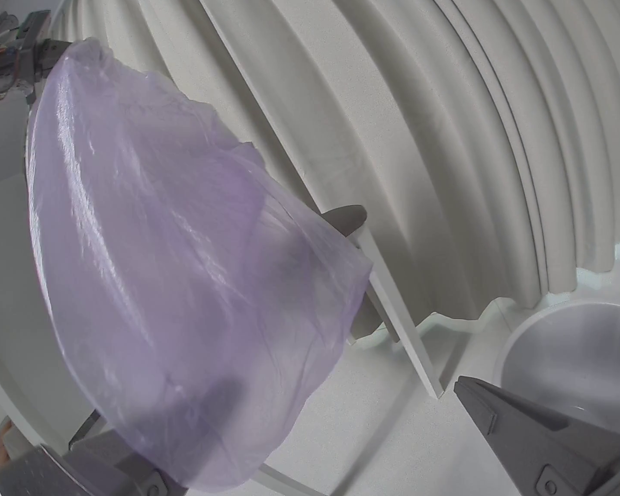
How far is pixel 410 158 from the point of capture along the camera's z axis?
1.336 feet

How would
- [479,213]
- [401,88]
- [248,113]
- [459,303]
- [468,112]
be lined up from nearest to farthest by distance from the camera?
[468,112] → [401,88] → [479,213] → [459,303] → [248,113]

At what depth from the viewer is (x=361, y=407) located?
46.6cm

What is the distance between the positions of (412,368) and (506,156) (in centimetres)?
53.7

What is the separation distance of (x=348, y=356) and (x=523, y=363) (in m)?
0.567

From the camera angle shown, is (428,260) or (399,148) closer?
(399,148)

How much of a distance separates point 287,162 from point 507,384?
0.622 meters

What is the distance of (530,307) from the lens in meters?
0.371

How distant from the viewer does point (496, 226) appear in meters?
0.398

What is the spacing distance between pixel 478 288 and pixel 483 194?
0.233m

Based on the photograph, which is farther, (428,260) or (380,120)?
(428,260)

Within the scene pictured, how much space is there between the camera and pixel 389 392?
46.0 centimetres

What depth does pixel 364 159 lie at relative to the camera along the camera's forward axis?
0.500 meters

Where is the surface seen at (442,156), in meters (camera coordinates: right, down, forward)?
(0.272, -0.201, 0.405)

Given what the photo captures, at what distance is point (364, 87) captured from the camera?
39.7cm

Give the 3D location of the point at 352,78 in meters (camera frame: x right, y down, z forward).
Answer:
(0.076, -0.356, 0.403)

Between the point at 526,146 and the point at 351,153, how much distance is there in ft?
1.223

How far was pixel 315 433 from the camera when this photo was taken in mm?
463

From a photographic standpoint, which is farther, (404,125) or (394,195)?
(394,195)

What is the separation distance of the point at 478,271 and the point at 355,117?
1.543ft

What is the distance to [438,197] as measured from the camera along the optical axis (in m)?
0.401

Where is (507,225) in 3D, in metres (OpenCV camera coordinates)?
(0.410, -0.059, 0.359)

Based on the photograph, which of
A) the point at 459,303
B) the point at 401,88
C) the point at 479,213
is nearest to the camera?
the point at 401,88
